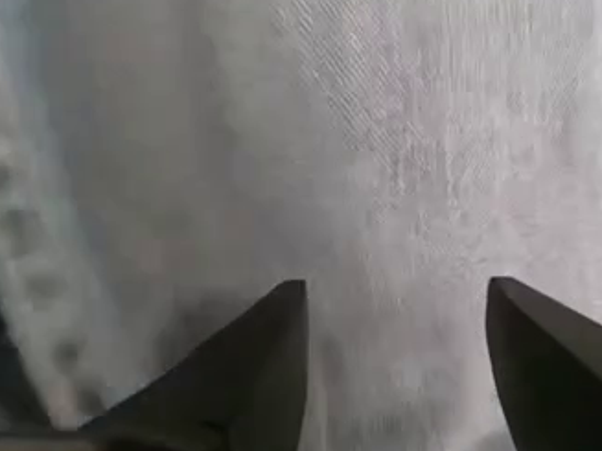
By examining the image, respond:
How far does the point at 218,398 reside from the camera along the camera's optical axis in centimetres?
6.5

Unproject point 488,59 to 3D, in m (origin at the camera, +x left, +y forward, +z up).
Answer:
(-0.041, 0.127, 0.036)

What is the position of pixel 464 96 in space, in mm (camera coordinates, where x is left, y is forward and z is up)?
(-36, 127, 28)

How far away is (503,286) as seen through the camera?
10.0cm

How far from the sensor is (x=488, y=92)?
12.9cm

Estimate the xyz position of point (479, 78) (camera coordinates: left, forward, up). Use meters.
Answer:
(-0.039, 0.127, 0.032)

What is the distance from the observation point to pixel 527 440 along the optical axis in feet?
0.300

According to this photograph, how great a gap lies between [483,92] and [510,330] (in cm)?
5.8

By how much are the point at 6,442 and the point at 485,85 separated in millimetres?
117

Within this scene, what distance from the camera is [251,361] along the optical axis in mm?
73

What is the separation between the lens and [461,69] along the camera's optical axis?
12.6 centimetres

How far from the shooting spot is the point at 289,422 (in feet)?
0.284

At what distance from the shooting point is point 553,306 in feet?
0.288

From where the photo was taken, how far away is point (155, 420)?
0.061 meters
